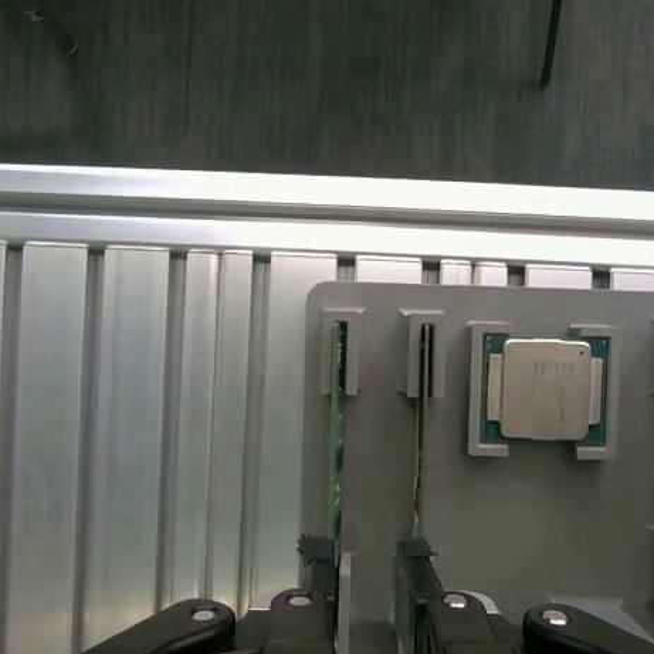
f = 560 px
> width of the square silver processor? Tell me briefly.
About 3.8 centimetres across.
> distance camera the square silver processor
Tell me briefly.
23.9 centimetres or so.
